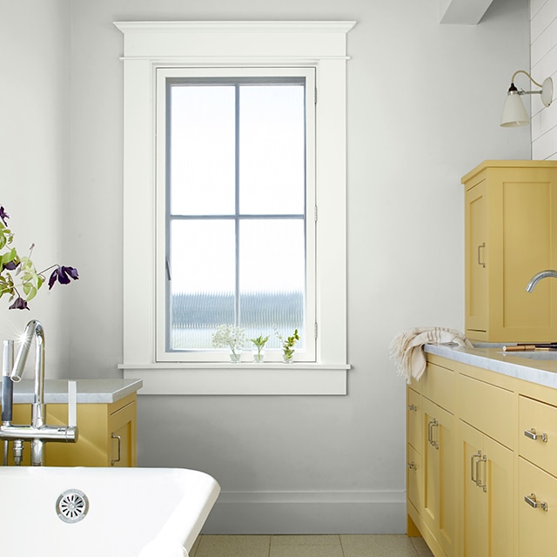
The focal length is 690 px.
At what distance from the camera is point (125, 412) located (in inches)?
105

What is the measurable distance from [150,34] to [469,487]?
2.61 m

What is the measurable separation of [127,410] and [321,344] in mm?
1137

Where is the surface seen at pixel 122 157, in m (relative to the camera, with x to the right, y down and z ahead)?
(-0.80, -0.62, 3.53)

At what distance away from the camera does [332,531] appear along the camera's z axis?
3.43 metres

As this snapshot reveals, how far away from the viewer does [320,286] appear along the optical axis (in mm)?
3486

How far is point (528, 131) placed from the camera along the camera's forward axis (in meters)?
3.48

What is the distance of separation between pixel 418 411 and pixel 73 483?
66.1 inches

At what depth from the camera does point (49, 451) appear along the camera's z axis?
2391 mm

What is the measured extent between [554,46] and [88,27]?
7.50 feet

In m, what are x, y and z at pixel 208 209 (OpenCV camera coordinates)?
(-0.37, -0.36, 3.61)

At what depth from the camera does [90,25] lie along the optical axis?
3545 millimetres

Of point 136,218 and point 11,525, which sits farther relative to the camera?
point 136,218

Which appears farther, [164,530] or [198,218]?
[198,218]

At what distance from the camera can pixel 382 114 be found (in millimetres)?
3514

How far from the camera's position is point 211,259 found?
3.59 metres

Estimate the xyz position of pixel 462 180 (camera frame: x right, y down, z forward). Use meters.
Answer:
(0.91, -0.49, 3.44)

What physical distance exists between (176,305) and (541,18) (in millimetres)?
2295

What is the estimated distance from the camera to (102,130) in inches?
139

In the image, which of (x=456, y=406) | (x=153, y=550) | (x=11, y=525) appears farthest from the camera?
(x=456, y=406)

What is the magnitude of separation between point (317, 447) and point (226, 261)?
1.05m

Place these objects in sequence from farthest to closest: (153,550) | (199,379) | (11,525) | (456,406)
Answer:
(199,379), (456,406), (11,525), (153,550)

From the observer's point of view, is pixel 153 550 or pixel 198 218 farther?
pixel 198 218
